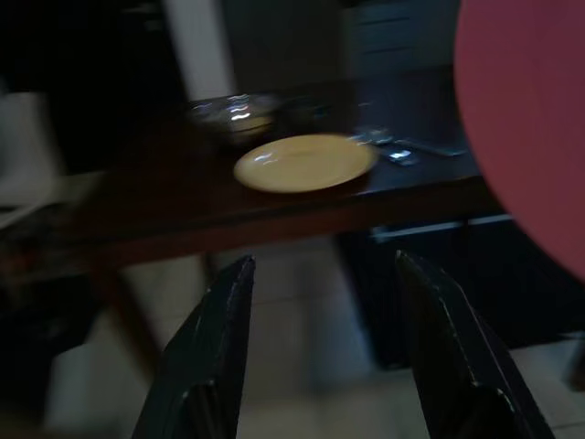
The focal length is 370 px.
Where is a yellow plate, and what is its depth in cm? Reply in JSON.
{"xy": [302, 164], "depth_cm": 58.1}
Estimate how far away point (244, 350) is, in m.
0.092
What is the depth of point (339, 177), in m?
0.523
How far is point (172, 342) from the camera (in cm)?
7.5
